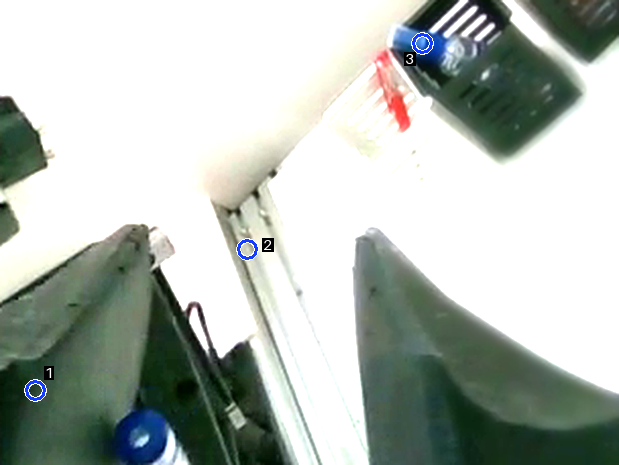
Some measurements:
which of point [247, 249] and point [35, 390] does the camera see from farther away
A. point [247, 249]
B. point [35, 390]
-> A
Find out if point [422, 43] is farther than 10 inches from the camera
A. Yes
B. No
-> A
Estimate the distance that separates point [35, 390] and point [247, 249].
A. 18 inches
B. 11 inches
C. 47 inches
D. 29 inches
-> D
